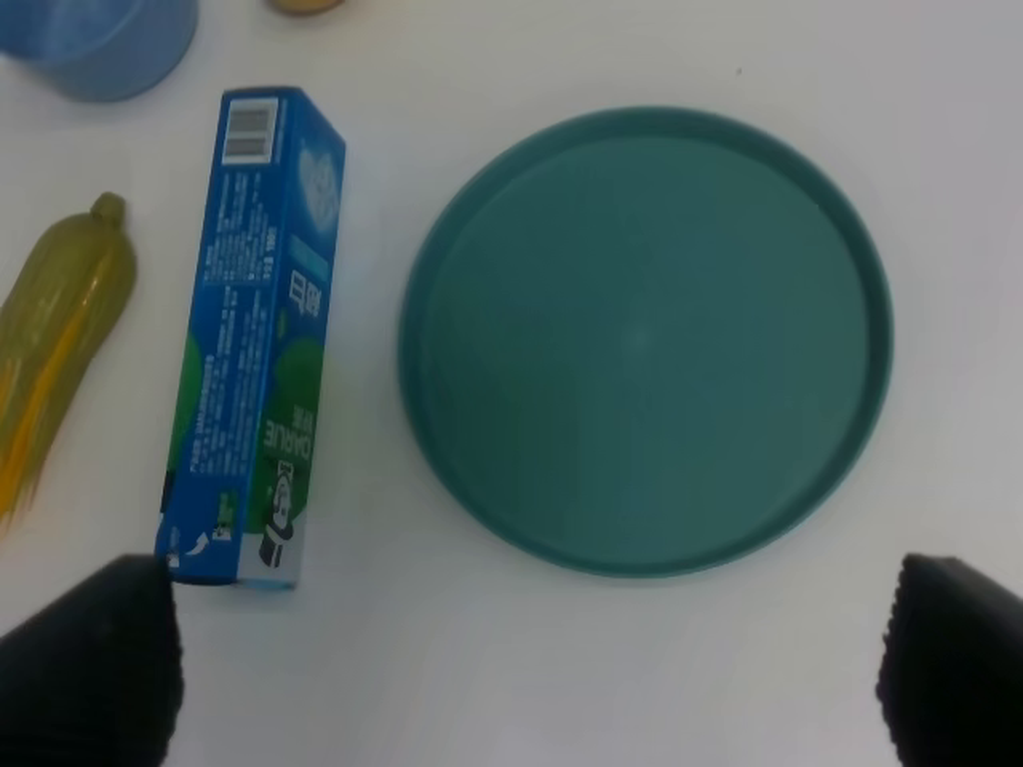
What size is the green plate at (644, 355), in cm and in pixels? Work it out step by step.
Physical size ≈ 22.6 cm
Edge pixels: (400, 342), (891, 342)
Size in the image = 891 − 400 = 491 px
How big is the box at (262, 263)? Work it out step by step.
Physical size ≈ 23.5 cm
Edge pixels: (225, 581), (283, 88)
Size in the image = √((283 − 225)² + (581 − 88)²) = 496 px
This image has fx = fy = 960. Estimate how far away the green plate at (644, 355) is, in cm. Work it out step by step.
Distance = focal length × physical size ÷ size in the image = 960 × 22.6 ÷ 491 = 44.2 cm
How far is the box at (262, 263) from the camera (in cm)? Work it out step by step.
Distance = focal length × physical size ÷ size in the image = 960 × 23.5 ÷ 496 = 45.5 cm
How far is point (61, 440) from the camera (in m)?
0.516
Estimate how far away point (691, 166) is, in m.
0.469
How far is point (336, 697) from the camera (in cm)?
45.0
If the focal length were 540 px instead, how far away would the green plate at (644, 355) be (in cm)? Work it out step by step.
Distance = focal length × physical size ÷ size in the image = 540 × 22.6 ÷ 491 = 24.9 cm
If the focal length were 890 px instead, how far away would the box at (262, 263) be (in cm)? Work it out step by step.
Distance = focal length × physical size ÷ size in the image = 890 × 23.5 ÷ 496 = 42.2 cm
